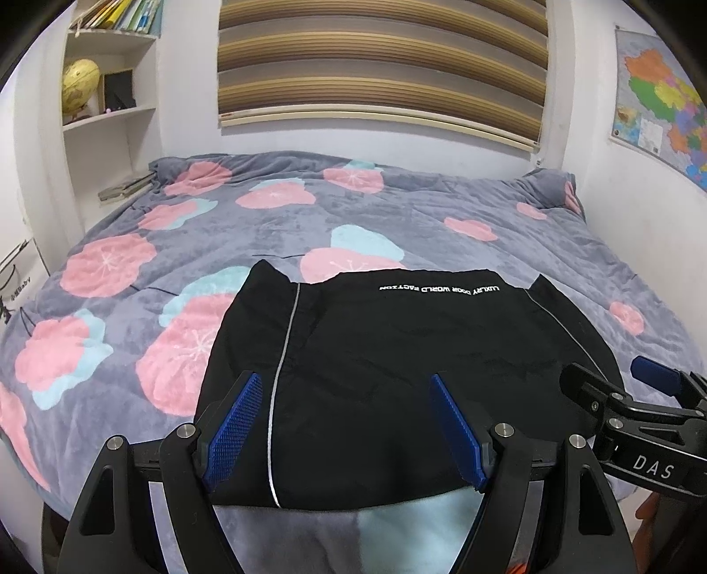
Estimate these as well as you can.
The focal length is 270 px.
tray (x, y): No tray in this image
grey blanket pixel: (398, 212)
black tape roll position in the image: No black tape roll in view
